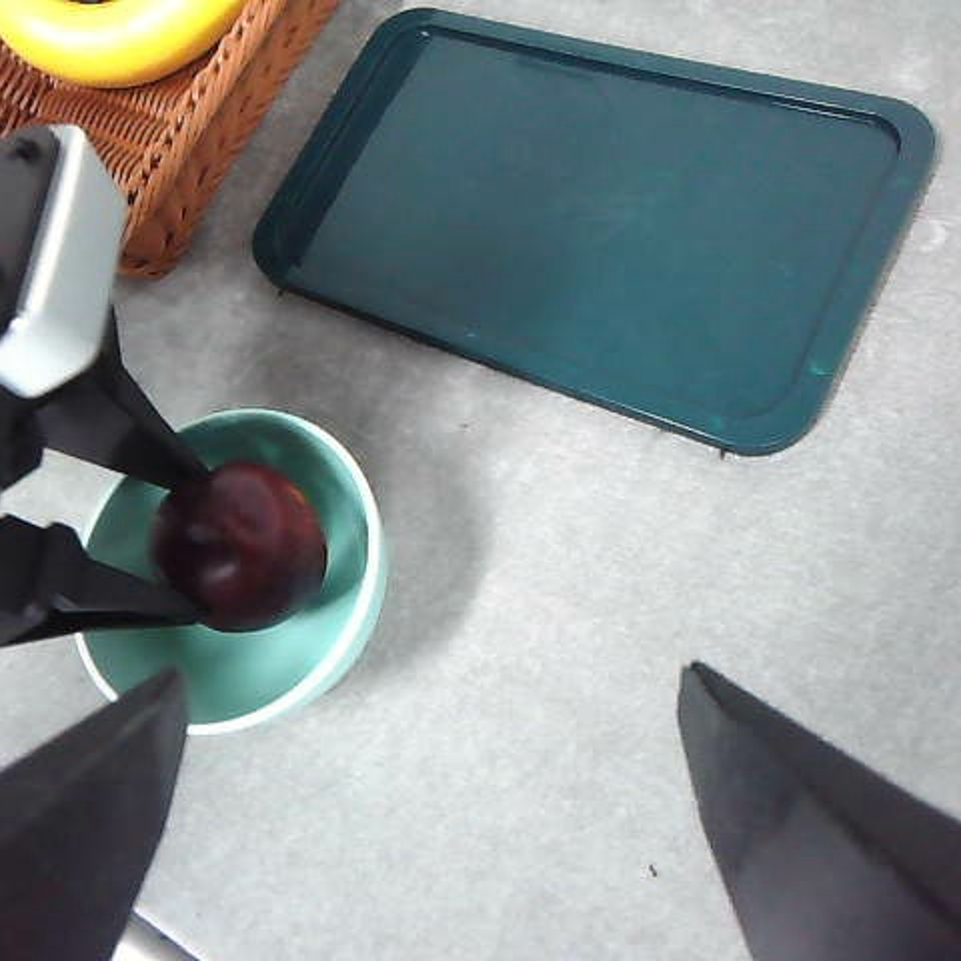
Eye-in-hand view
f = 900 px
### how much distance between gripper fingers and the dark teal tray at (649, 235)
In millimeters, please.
301 mm

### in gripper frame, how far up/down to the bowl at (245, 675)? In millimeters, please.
125 mm down

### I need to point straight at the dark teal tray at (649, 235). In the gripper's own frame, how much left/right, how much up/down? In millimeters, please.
91 mm right; 30 mm up

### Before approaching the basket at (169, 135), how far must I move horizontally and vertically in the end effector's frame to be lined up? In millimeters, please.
114 mm left; 69 mm up

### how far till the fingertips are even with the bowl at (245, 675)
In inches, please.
7.6 in

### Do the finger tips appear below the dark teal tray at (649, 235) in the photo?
yes

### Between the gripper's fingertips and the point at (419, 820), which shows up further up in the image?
the gripper's fingertips

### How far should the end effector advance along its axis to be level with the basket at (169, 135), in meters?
0.314 m

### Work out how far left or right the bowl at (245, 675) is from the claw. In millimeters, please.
73 mm left

